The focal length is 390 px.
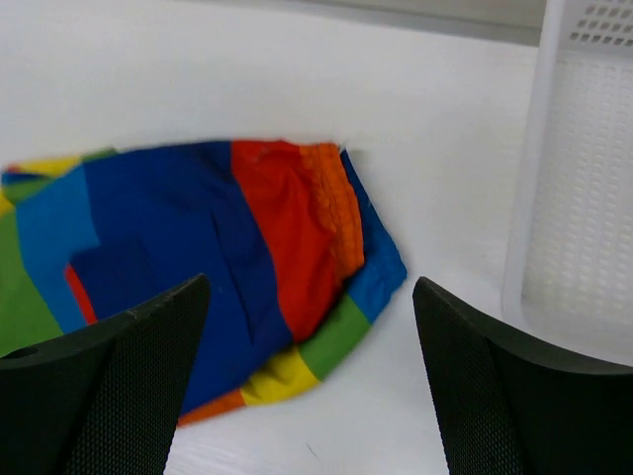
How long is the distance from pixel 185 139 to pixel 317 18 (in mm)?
208

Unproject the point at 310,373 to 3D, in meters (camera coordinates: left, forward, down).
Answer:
(0.014, 0.349, 0.125)

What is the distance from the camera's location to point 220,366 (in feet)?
1.069

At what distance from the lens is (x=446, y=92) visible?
414mm

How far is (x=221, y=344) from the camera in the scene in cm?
32.4

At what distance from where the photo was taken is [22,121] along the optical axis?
1.537 feet

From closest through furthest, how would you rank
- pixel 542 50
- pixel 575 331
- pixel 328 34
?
pixel 542 50, pixel 575 331, pixel 328 34

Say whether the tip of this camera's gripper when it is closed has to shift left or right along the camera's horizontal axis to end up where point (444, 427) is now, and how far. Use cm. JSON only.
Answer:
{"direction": "right", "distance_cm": 4.0}

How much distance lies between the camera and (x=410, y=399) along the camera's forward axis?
0.364 meters

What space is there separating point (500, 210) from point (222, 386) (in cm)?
31.0

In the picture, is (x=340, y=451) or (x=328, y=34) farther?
(x=328, y=34)

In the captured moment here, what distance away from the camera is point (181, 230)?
0.329 m

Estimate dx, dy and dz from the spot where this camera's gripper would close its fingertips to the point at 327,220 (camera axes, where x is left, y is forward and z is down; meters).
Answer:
(-0.008, 0.180, -0.031)

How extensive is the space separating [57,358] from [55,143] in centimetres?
49.0

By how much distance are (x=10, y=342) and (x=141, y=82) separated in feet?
1.014

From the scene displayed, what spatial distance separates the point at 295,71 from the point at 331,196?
188 mm

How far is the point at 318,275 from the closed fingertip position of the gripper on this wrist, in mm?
173

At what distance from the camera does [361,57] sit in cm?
43.3

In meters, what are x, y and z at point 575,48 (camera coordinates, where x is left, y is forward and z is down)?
(-0.253, 0.389, -0.188)

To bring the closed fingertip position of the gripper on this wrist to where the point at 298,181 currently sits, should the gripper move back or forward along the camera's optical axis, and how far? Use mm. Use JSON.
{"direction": "forward", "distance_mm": 183}

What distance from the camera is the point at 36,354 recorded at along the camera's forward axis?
0.244ft

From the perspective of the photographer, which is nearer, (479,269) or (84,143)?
(479,269)

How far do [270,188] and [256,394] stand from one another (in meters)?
0.183

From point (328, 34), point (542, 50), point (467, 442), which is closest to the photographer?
point (467, 442)

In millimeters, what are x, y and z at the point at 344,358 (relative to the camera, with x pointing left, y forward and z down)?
(-19, 377, 120)

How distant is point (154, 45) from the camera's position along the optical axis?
0.470 meters

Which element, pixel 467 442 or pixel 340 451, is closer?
pixel 467 442
